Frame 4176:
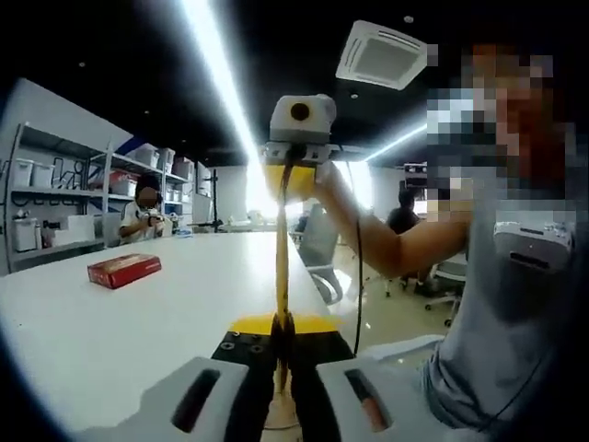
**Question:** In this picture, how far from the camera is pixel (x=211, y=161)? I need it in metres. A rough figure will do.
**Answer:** Looks like 4.7 meters.

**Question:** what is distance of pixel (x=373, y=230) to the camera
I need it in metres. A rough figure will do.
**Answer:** Roughly 0.4 meters.

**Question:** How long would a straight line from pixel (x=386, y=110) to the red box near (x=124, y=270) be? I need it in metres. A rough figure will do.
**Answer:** ~3.8 meters

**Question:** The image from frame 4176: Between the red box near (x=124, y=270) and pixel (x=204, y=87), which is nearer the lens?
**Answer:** The red box near (x=124, y=270) is in front.

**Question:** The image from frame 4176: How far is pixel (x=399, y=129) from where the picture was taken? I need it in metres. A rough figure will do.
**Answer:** 3.2 meters or so.

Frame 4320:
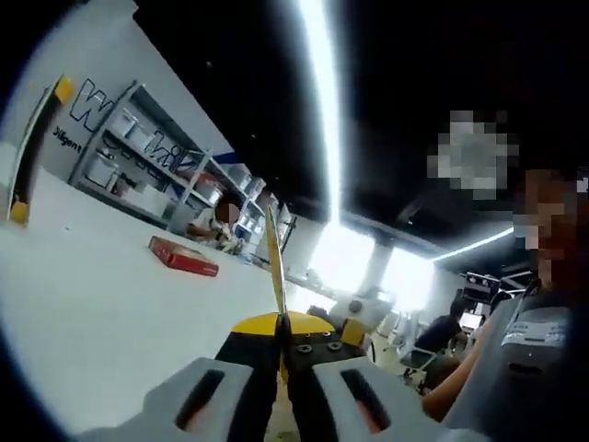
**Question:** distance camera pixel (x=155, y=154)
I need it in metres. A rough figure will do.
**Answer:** It's roughly 2.4 meters from the lens.

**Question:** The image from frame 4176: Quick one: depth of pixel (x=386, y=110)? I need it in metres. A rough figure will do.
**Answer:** 2.7 meters from the camera.

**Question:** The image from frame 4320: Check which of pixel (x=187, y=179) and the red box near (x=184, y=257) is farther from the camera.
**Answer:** Pixel (x=187, y=179) is more distant.

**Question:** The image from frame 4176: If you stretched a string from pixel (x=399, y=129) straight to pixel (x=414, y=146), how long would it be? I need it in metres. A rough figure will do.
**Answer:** About 1.0 meters, straight-line.

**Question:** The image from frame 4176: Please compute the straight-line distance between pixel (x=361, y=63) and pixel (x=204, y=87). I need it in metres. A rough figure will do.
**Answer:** Somewhere around 2.1 meters.

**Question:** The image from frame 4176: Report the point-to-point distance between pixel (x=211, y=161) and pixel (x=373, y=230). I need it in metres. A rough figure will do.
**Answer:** It comes to 5.2 meters.

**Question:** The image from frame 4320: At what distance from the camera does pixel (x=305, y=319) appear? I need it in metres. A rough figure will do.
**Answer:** Pixel (x=305, y=319) sits about 0.1 meters away.

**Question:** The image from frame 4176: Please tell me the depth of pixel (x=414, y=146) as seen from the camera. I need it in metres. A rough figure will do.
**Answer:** Approximately 3.8 meters.

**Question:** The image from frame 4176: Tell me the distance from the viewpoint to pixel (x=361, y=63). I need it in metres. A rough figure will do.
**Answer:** Estimated at 1.4 meters.

